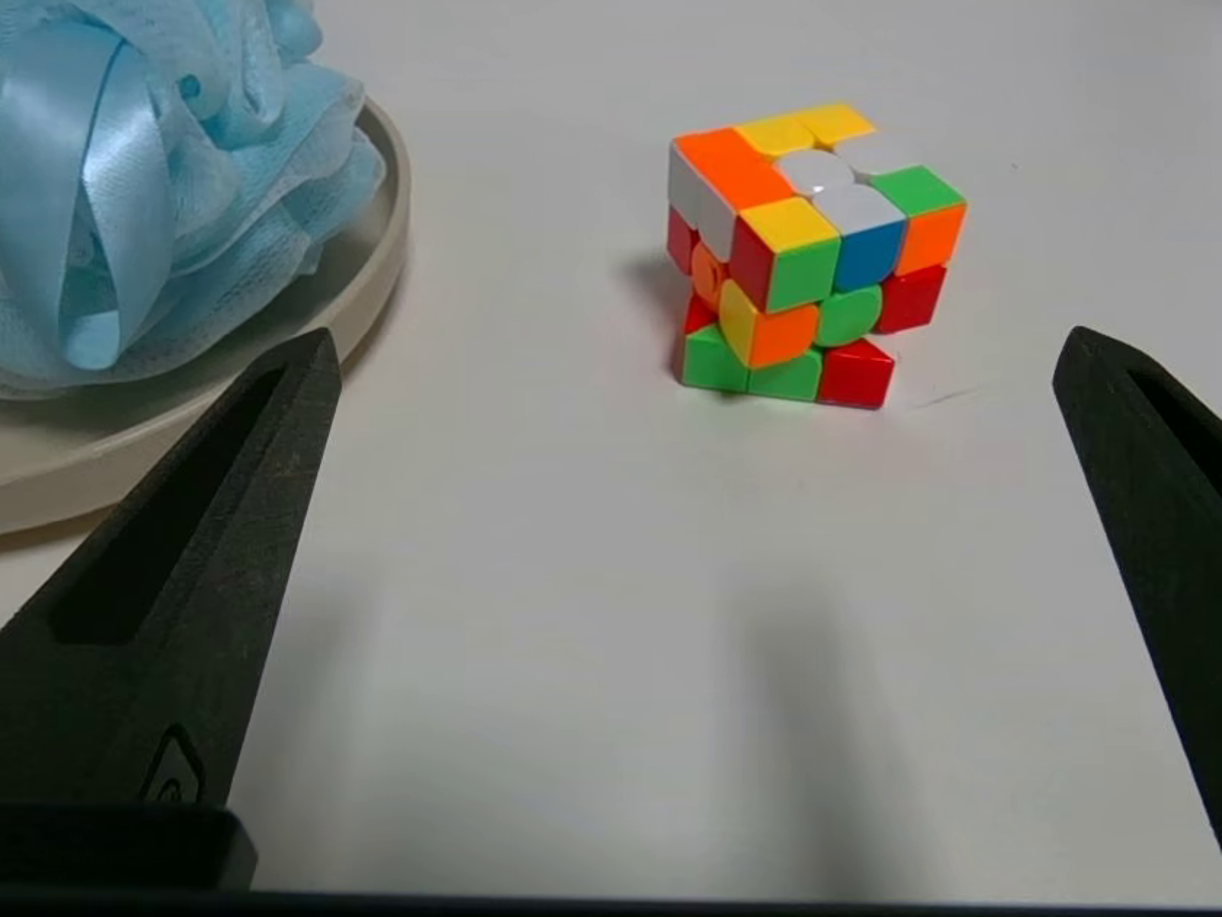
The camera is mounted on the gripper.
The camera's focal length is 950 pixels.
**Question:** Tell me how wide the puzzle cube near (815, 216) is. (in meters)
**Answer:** It measures about 0.076 m.

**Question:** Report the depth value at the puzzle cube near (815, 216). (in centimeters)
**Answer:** 23.2 cm or so.

